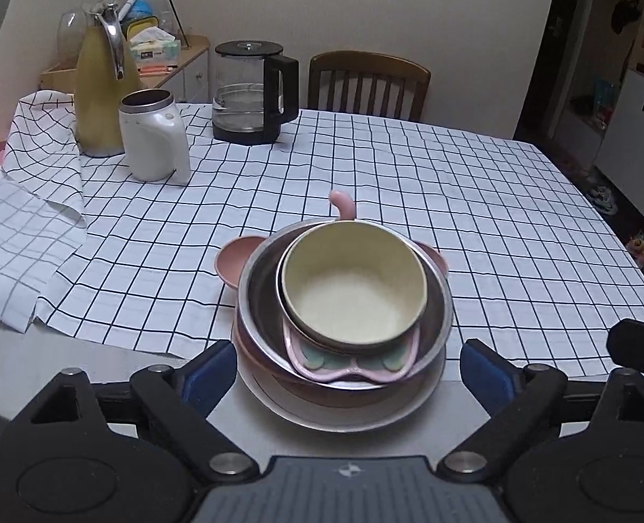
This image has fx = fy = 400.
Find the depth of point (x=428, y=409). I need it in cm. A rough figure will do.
35 centimeters
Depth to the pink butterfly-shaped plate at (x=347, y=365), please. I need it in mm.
288 millimeters
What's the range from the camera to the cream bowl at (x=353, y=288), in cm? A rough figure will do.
34 centimeters
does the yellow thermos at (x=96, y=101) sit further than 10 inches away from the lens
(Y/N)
Y
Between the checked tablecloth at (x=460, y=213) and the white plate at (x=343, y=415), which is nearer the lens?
The white plate
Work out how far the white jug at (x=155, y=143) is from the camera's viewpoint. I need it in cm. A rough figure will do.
55 centimeters
